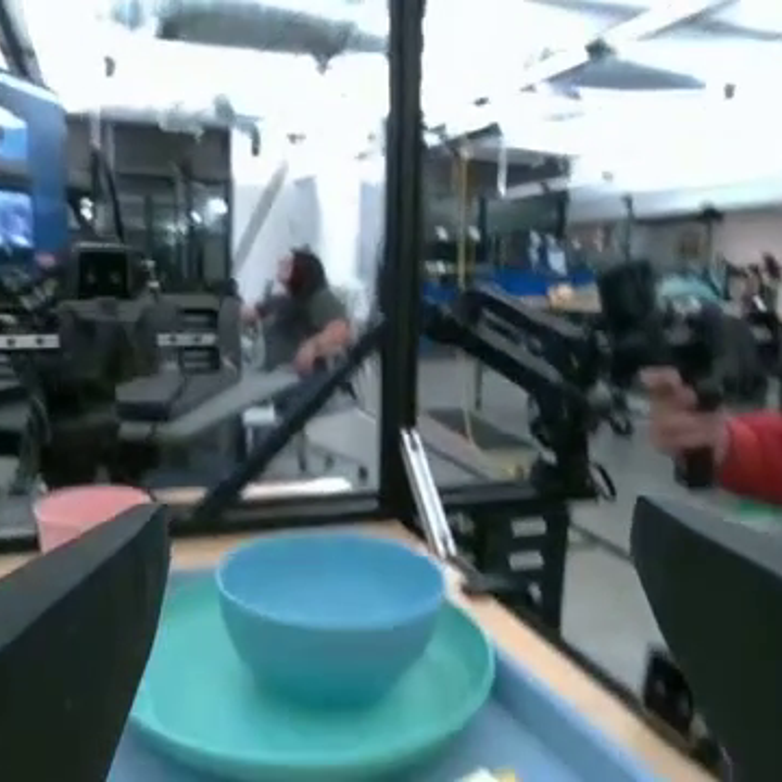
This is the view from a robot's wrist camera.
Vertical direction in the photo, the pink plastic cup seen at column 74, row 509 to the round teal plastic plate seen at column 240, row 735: down.
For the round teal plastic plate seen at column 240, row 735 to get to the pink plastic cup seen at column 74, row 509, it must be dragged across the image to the left.
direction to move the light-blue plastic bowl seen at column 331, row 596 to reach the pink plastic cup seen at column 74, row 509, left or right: left
